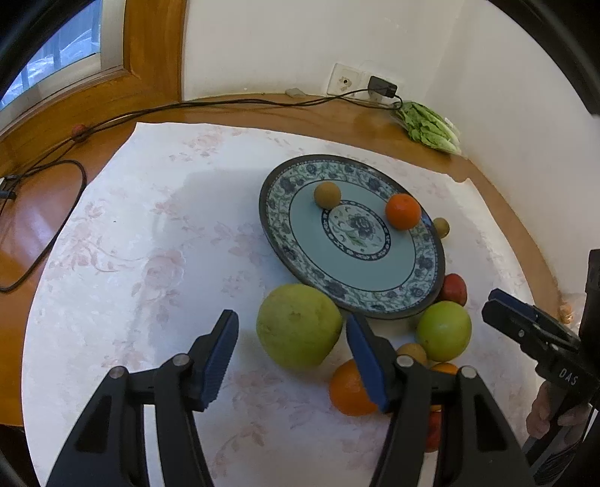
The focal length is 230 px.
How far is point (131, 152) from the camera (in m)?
0.20
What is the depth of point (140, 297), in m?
0.12
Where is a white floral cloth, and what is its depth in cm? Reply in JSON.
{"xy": [163, 244], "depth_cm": 15.0}
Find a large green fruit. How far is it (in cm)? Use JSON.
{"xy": [299, 321], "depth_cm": 10.1}
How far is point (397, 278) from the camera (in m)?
0.17
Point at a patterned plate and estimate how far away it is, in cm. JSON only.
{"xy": [378, 271], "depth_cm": 17.3}
